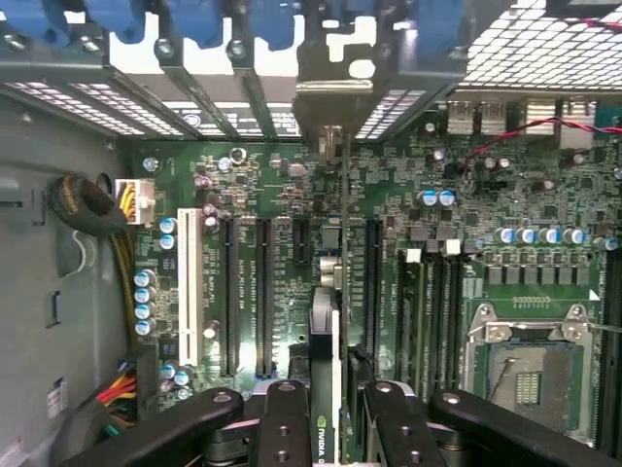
Between the motherboard at (437, 224) and pixel (245, 94), the lens is nearest to pixel (245, 94).
Pixel (190, 312) is at a depth of 0.21 m.
Depth-wise, of pixel (394, 333) and pixel (524, 85), the nearer is pixel (524, 85).
The range offset of pixel (106, 154) beyond pixel (394, 434) is 0.12 m.
Along the camera's viewing axis, pixel (224, 316) is 0.22 m out.
The estimated distance from pixel (524, 85) to the motherboard at (437, 224) is 0.08 m.
